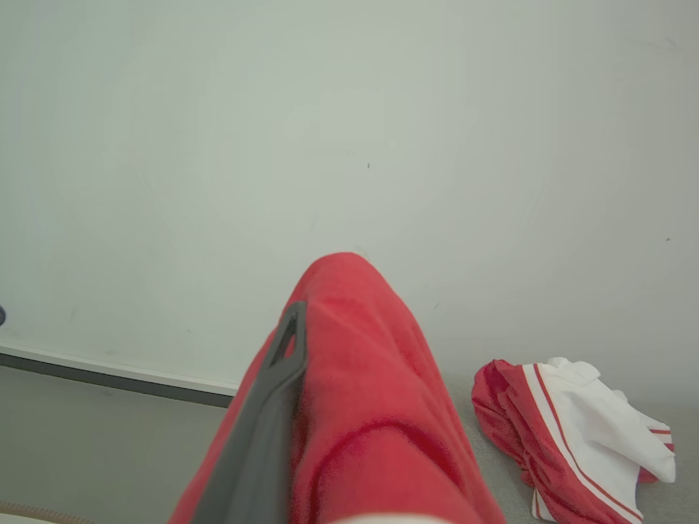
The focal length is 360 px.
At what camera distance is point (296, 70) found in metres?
0.59

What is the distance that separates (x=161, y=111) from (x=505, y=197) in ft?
2.02

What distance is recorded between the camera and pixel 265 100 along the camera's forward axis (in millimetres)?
607

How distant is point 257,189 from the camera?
64.0cm

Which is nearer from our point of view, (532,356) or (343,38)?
(343,38)

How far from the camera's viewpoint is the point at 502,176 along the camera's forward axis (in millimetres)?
623

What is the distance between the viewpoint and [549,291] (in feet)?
2.17

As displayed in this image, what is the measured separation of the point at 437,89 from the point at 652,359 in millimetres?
636

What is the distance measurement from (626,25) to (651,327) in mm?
503

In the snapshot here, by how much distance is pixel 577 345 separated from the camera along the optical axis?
0.68 m

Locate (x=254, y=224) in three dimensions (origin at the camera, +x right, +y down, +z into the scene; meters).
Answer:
(-0.178, -0.070, 0.653)

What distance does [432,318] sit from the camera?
0.68 meters

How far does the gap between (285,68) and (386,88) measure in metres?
0.17

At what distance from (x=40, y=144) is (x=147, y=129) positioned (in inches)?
9.05

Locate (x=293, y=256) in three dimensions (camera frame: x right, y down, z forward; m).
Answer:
(-0.108, -0.010, 0.665)

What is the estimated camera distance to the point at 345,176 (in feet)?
2.07

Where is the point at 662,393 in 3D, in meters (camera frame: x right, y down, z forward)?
(0.603, 0.253, 0.689)

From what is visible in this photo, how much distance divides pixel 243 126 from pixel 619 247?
68.1cm

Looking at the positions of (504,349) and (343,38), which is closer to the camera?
(343,38)

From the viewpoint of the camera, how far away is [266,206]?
2.119 ft
